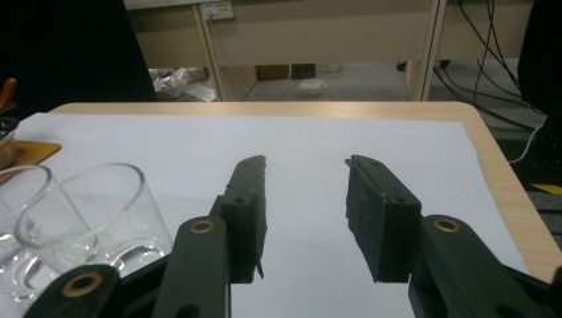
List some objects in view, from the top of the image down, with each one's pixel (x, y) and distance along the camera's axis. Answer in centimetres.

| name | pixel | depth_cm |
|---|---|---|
| black chair | [57, 53] | 136.0 |
| black chair | [540, 70] | 111.5 |
| clear plastic bag | [170, 88] | 229.7 |
| orange wooden board | [28, 151] | 41.4 |
| clear glass cup | [8, 151] | 37.2 |
| clear glass cup | [110, 215] | 21.9 |
| white paper sheet | [314, 266] | 21.6 |
| clear glass cup | [23, 276] | 22.7 |

